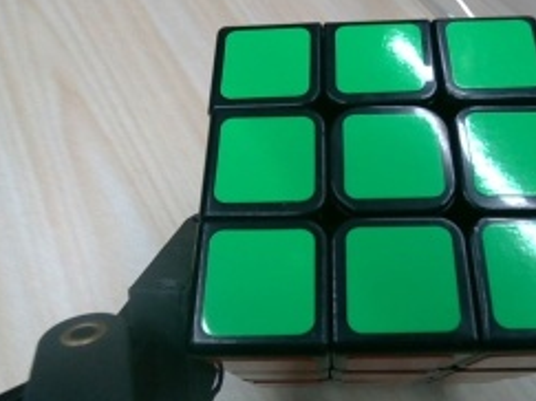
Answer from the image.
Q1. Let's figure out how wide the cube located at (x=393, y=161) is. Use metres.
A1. 0.015 m

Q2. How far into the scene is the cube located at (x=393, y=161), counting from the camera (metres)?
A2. 0.063 m

